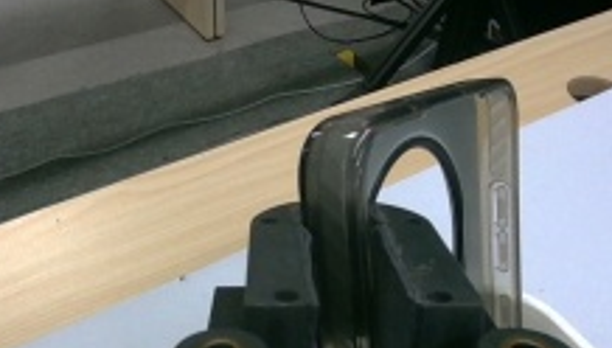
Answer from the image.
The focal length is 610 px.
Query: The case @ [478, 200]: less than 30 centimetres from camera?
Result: Yes
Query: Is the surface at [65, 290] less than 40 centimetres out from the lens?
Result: Yes
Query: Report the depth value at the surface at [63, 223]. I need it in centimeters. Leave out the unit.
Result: 33.3
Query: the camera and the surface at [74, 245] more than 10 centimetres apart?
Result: Yes
